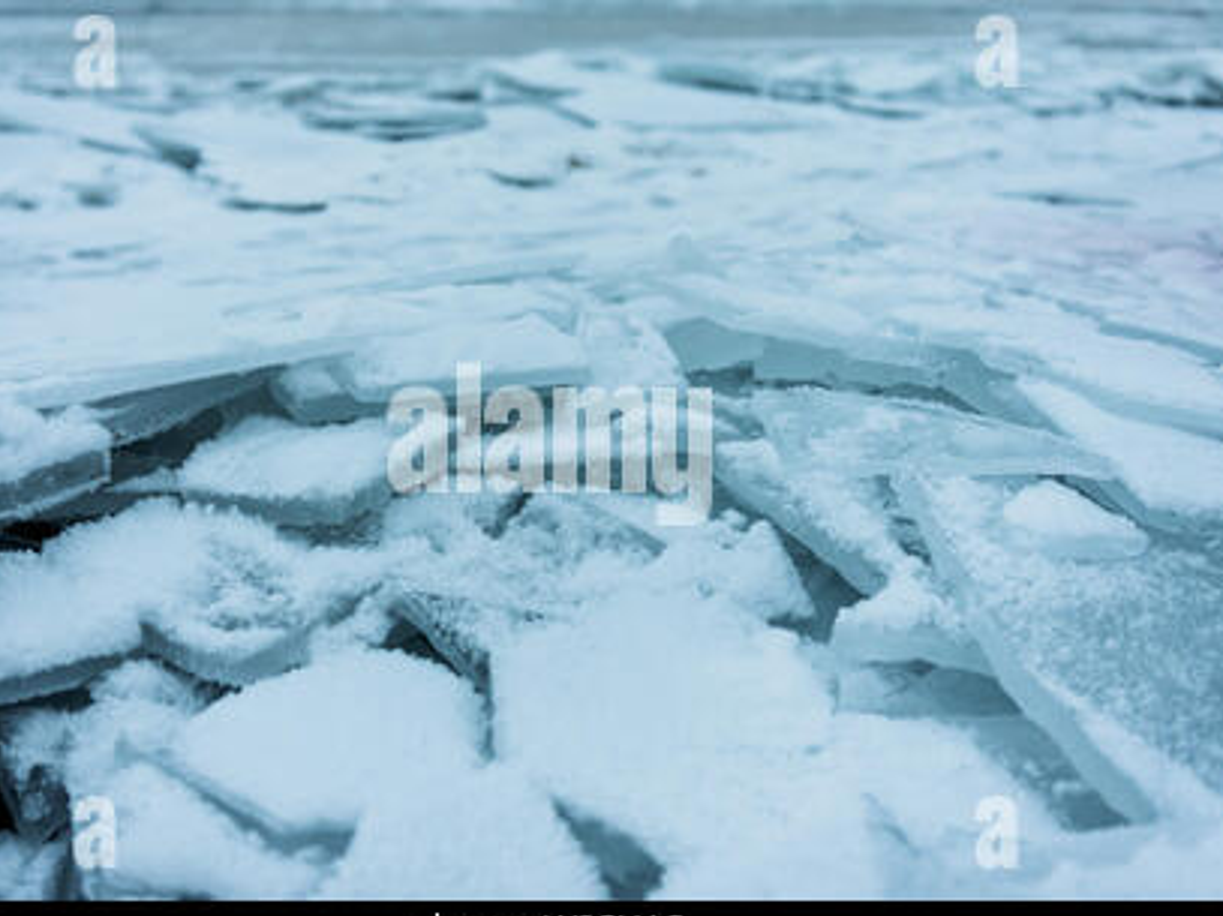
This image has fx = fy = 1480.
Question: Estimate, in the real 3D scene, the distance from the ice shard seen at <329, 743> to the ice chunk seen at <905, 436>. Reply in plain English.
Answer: Roughly 2.4 ft in a straight line.

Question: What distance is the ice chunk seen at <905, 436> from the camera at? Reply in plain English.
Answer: It's 5.4 ft away.

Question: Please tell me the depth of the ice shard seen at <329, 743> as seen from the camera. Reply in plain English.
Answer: 4.3 ft or so.

